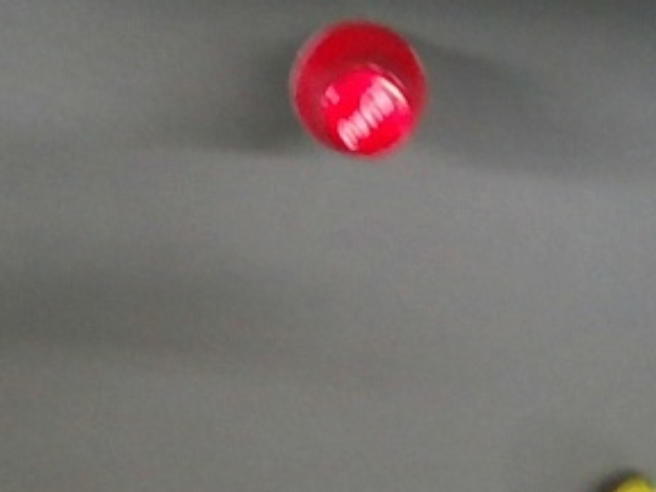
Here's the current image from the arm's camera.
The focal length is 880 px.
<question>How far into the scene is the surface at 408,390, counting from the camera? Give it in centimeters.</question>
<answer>approx. 48.4 cm</answer>
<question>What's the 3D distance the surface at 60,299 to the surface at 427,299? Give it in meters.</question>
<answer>approx. 0.197 m</answer>
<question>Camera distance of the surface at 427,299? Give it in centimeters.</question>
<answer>approx. 47.1 cm</answer>
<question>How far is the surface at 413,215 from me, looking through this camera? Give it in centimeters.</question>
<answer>approx. 45.9 cm</answer>
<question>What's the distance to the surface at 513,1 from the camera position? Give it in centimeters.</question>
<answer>approx. 43.1 cm</answer>
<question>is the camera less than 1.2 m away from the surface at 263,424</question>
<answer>yep</answer>
